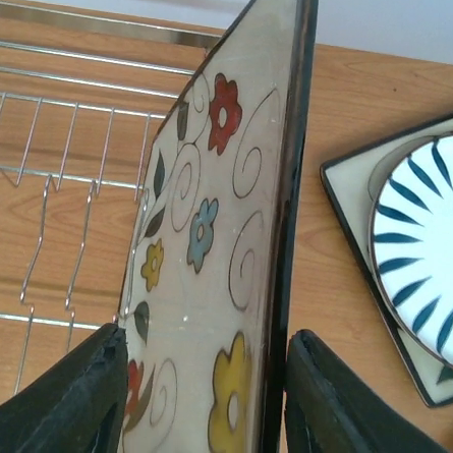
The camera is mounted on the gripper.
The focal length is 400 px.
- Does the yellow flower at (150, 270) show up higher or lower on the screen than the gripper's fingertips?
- The yellow flower at (150, 270) is higher in the image.
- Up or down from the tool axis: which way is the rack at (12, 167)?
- It's down in the gripper's frame.
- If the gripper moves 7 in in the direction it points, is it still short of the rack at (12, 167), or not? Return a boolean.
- True
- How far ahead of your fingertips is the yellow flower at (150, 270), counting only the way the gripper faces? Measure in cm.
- Still 13.0 cm.
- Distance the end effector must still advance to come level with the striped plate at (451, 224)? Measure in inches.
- That'd be 8.7 in.
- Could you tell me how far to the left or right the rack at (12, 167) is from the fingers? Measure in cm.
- For the rack at (12, 167): 16.7 cm left.
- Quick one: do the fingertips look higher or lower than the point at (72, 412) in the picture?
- The fingertips are higher in the picture.
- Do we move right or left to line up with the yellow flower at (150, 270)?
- Left, no doubt.
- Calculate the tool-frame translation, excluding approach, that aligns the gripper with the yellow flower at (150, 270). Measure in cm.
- Move 3.7 cm left and 7.6 cm down.
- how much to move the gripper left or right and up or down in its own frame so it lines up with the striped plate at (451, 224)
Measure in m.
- It's 0.203 m right and 0.095 m down.
